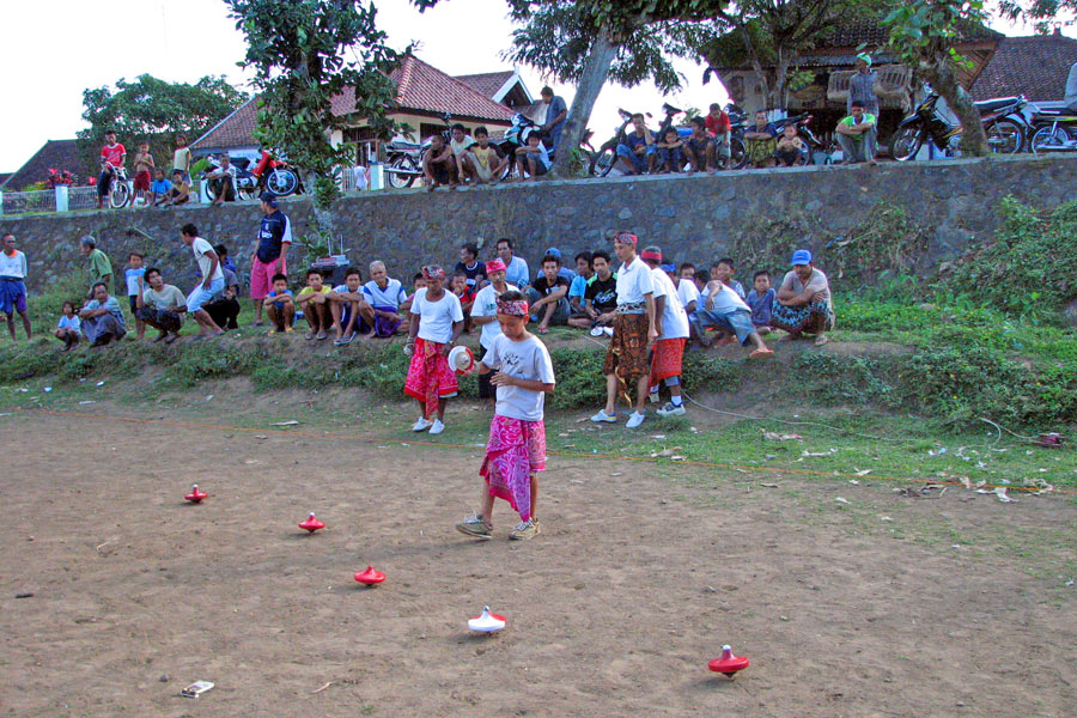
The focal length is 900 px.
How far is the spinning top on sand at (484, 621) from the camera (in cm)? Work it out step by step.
Opposite edges: (467, 621), (506, 621)
Real size ~ 16.7 cm
Size in the image = 506 - 467 = 39 px
Distance = focal length * real size / size in the image = 900 * 16.7 / 39 = 385.4 cm
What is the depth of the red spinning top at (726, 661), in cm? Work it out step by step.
Opposite edges: (730, 646), (709, 670)
Real size ~ 12.1 cm
Size in the image = sqrt((730 - 709)**2 + (670 - 646)**2) = 32 px
Distance = focal length * real size / size in the image = 900 * 12.1 / 32 = 340.3 cm
